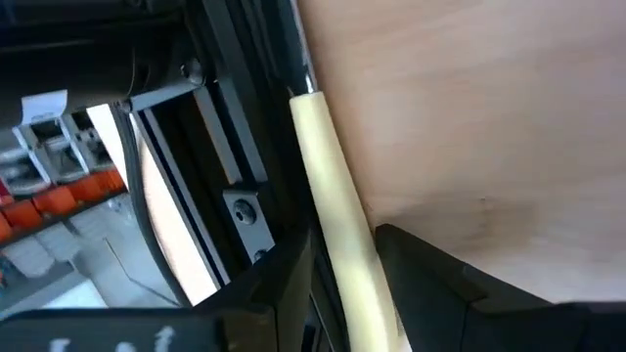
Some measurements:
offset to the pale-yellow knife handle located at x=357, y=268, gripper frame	Right 0.1 inches, down 0.3 inches and back 0.4 inches
